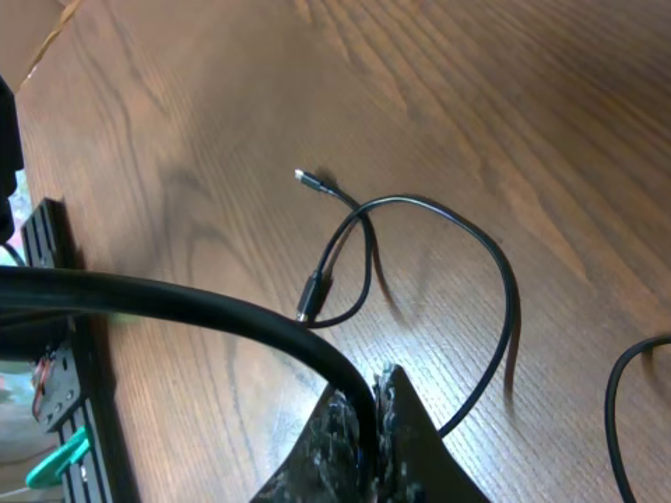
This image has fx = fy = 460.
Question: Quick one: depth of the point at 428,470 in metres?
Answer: Depth: 0.06 m.

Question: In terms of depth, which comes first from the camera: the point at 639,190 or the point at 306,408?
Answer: The point at 639,190 is closest.

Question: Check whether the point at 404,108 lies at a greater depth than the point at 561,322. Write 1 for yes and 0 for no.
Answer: 1

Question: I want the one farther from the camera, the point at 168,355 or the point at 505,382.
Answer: The point at 168,355 is deeper.

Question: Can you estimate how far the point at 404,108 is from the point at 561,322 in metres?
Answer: 0.19 m

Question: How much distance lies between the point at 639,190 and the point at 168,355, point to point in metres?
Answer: Best guess: 0.39 m.

